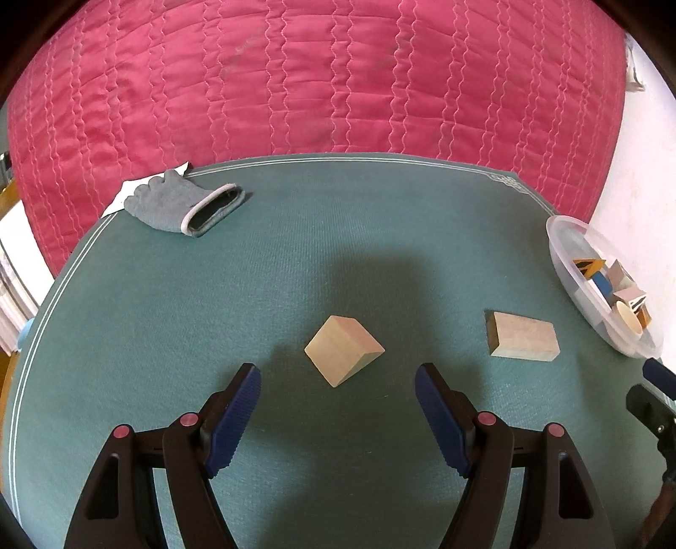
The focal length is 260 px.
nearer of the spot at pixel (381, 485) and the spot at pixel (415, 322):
spot at pixel (381, 485)
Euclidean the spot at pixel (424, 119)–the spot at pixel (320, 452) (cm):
49
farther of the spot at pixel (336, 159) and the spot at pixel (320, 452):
spot at pixel (336, 159)
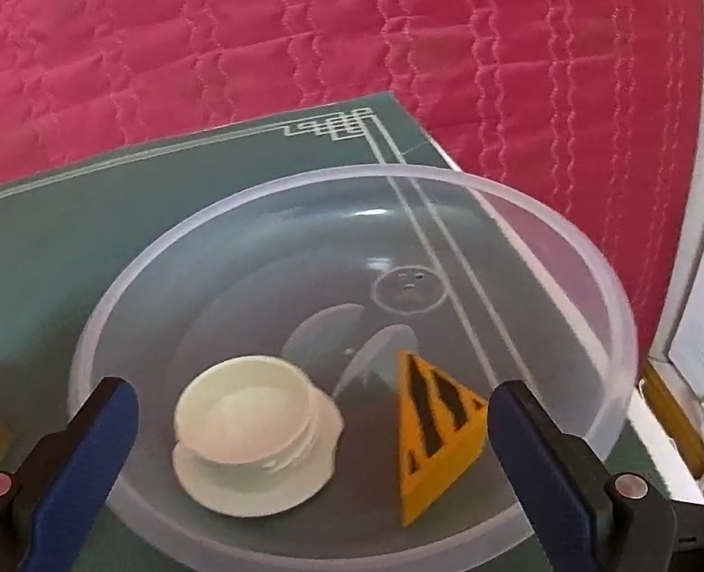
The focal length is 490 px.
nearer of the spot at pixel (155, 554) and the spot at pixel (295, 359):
spot at pixel (155, 554)
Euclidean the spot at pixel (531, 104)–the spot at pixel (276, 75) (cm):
30
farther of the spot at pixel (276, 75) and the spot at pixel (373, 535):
spot at pixel (276, 75)
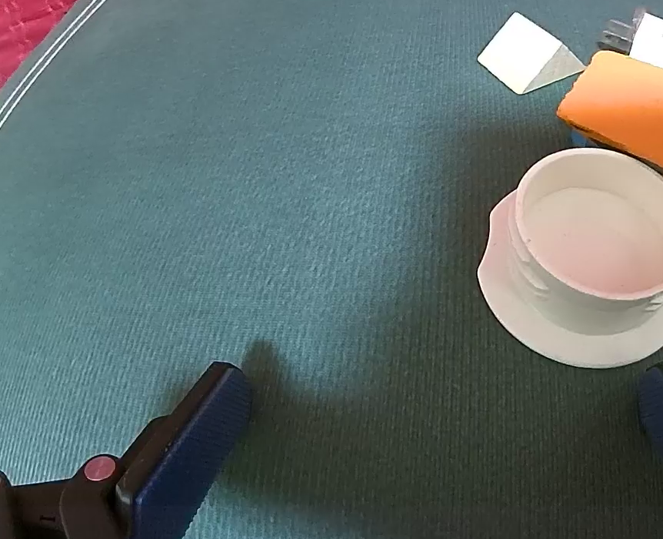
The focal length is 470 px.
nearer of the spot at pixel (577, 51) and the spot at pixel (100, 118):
spot at pixel (577, 51)
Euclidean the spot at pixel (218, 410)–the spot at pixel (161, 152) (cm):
12
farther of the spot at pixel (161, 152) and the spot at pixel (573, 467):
spot at pixel (161, 152)
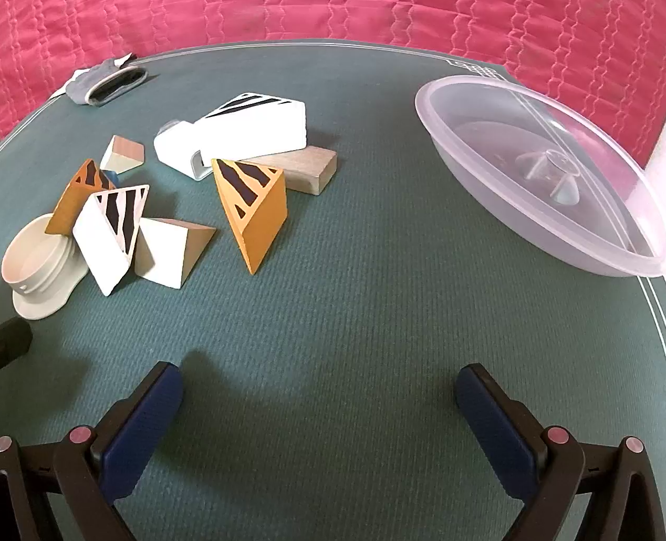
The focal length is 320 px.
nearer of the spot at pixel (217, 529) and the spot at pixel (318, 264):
spot at pixel (217, 529)
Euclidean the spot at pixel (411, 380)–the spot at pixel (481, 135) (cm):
21
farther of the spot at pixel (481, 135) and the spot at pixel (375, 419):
spot at pixel (481, 135)
